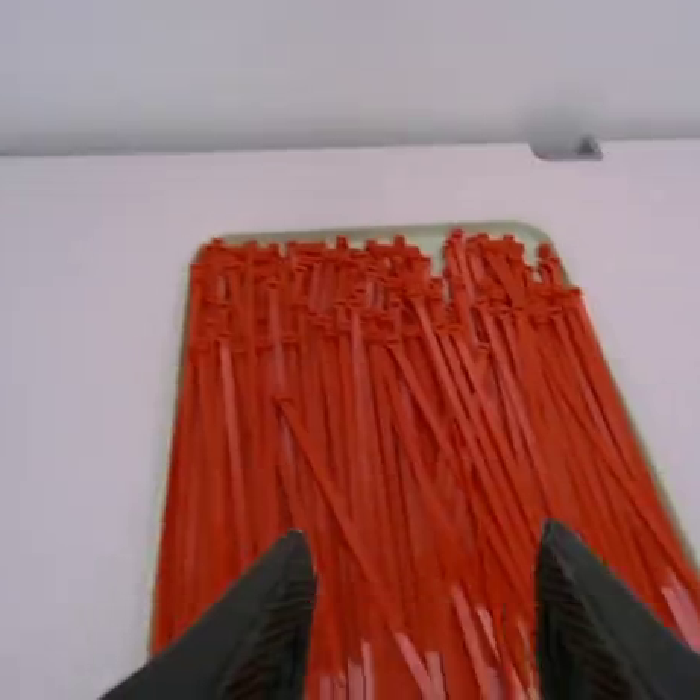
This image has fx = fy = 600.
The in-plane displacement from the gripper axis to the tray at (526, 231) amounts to 8 cm to the right and 5 cm down.
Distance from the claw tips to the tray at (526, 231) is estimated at 39 cm.
